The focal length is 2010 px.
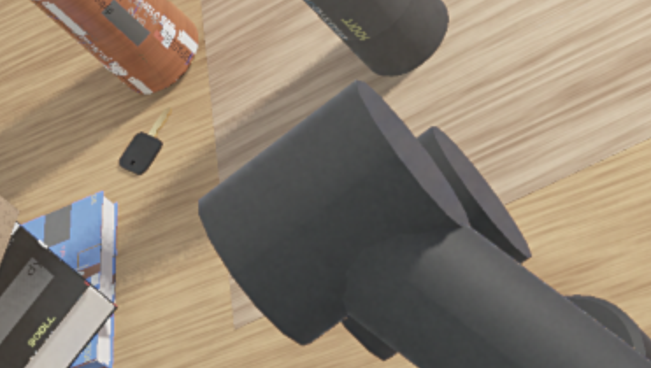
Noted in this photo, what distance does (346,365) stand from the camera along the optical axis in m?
1.11

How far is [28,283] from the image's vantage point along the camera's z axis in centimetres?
122.1

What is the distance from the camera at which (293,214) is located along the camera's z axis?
757 millimetres

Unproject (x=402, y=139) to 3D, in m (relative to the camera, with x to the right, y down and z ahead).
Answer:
(0.030, -0.017, 0.784)

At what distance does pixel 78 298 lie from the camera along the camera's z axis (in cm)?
119.0

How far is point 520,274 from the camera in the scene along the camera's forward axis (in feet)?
2.50

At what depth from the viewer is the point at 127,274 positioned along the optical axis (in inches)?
49.06

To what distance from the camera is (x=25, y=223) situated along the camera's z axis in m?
1.30

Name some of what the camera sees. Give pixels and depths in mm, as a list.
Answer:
- key (144, 148): 1293 mm

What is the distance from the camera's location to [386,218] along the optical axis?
75.3 cm
